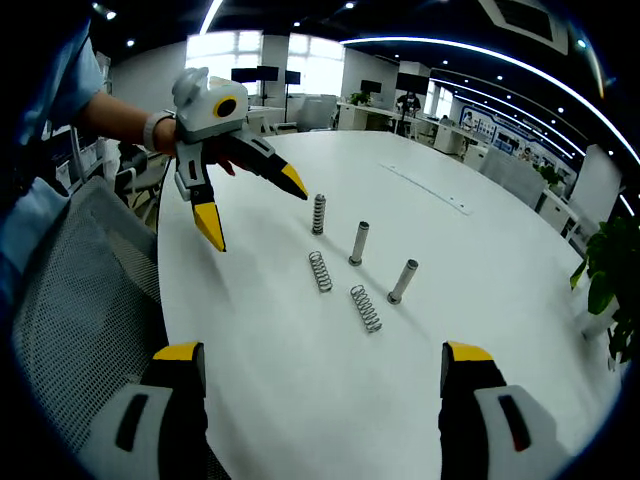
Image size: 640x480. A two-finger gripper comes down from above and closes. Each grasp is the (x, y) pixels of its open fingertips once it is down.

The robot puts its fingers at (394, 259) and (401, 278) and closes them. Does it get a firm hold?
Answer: No

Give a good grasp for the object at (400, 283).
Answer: [[388, 275], [416, 290]]

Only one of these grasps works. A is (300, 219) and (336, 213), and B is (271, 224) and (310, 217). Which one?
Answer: A

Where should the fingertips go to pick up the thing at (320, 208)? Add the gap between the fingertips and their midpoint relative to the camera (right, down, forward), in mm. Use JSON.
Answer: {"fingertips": [[303, 215], [333, 217]], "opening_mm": 42, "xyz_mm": [-8, -43, 290]}

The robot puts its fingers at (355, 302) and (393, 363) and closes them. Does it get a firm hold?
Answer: No

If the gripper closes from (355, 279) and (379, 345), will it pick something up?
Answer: Yes

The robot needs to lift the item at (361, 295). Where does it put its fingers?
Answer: [[348, 285], [385, 337]]

